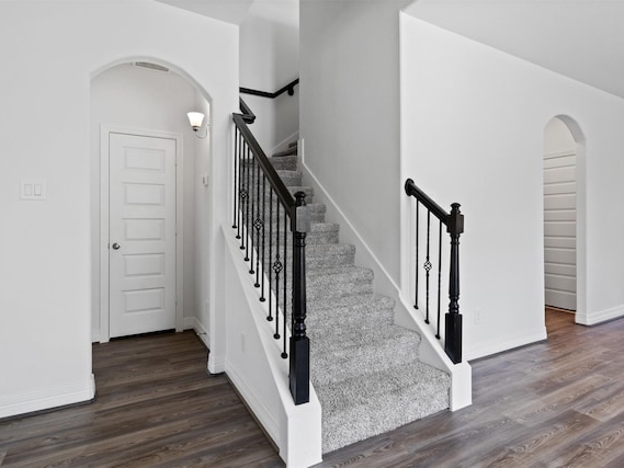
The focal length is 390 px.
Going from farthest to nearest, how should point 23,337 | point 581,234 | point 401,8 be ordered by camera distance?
1. point 581,234
2. point 401,8
3. point 23,337

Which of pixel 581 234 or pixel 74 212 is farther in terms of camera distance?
pixel 581 234

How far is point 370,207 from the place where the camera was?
3.26m

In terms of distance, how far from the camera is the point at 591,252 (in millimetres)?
4339

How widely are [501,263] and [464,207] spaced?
675 millimetres

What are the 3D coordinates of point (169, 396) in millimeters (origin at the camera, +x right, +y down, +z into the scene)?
(-957, 1092, 2674)

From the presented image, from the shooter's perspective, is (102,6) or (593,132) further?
(593,132)

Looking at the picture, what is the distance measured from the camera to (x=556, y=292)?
516 centimetres

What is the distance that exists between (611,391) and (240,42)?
5.21m

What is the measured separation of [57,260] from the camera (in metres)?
2.53

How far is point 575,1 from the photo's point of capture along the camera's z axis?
2704mm

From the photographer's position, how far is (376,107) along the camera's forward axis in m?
3.16

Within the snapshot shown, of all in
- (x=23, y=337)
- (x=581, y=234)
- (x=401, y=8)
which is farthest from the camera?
(x=581, y=234)

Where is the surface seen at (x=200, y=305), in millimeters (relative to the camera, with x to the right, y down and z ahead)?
(-1171, 748, 4162)

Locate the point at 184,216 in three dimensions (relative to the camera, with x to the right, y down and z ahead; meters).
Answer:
(-1.39, -0.19, 4.34)

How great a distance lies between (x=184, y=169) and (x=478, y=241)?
307 centimetres

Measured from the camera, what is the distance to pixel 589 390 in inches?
107

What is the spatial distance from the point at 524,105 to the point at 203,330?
3.80m

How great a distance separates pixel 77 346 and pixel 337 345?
5.50 feet

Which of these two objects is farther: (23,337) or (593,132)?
(593,132)

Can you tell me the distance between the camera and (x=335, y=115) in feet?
12.1

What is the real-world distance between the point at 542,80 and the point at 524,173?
3.25 ft

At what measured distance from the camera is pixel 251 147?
2716 millimetres
